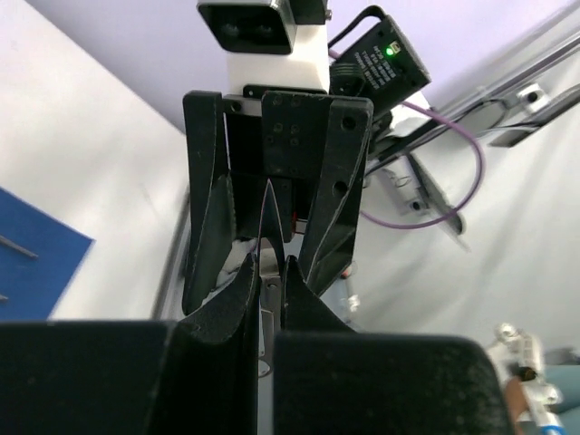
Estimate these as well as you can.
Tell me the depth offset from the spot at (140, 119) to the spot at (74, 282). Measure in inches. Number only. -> -10.0
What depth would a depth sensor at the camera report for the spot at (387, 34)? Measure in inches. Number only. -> 9.1
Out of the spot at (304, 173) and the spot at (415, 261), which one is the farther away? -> spot at (415, 261)
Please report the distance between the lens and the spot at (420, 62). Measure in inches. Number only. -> 9.3
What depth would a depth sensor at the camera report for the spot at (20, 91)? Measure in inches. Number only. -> 19.4
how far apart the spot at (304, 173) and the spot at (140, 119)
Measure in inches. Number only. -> 22.5
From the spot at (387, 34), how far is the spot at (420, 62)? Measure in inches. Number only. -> 1.1
